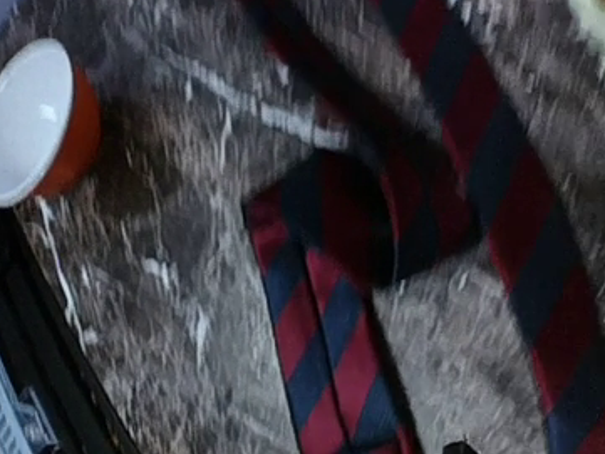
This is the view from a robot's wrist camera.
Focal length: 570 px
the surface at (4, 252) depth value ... 0.41 metres
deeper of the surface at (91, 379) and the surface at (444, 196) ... the surface at (91, 379)
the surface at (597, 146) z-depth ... 0.23 metres
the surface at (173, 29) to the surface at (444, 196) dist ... 0.23 metres
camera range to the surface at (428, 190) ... 0.25 metres
